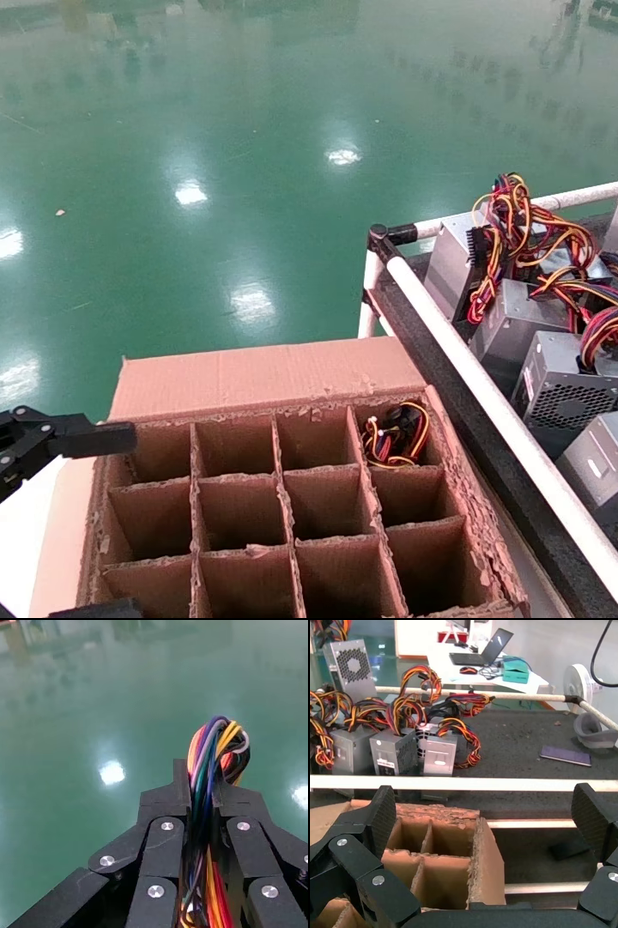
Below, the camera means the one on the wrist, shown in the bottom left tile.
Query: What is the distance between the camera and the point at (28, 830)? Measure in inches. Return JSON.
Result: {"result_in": 79.1}
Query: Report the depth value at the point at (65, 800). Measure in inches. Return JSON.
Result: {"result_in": 84.9}
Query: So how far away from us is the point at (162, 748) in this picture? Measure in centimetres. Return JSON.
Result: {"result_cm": 245.5}
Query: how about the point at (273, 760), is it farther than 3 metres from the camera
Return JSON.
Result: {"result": false}
